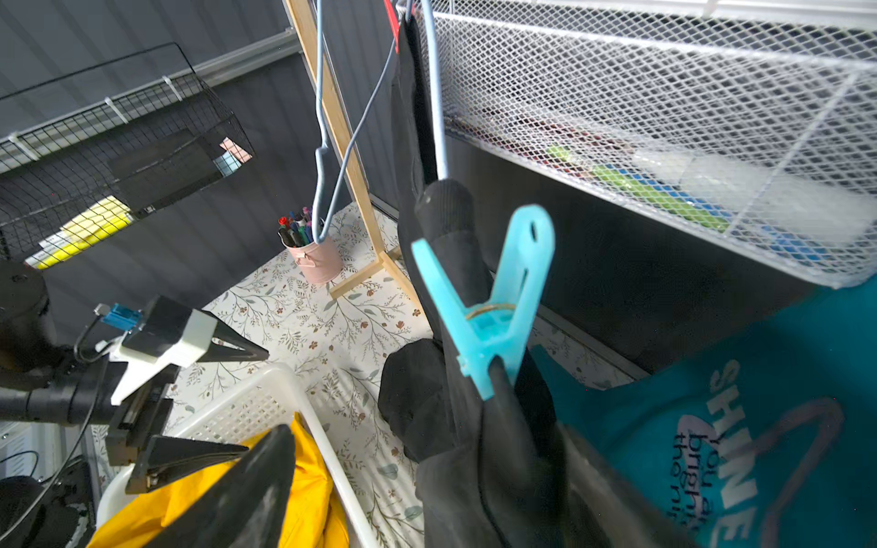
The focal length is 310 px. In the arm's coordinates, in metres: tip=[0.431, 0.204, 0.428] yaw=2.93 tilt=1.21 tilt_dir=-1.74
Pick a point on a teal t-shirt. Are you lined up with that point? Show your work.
Teal t-shirt: pixel (741, 438)
Where the gripper would land if lowered vertically: (460, 543)
Offset right in the picture ~ 0.214 m
Offset up in the picture ~ 0.042 m
Picture right, in the arm's axes = (cos(yaw), sin(yaw)) = (cos(2.93), sin(2.93)) = (-0.978, 0.210)
Picture up, in the arm's axes = (-sin(yaw), cos(yaw)) = (-0.210, -0.978)
Move = offset right * picture right + offset up * picture up = 0.214 * (-0.978, 0.210) + 0.042 * (-0.210, -0.978) = (-0.218, 0.004) m
New position = tip + move = (0.431, 0.204) + (-0.218, 0.004) = (0.213, 0.208) m
Length of the move = sqrt((-0.218)**2 + 0.004**2) = 0.218 m
Lined up (within 0.02 m)? 0.218 >= 0.02, so no
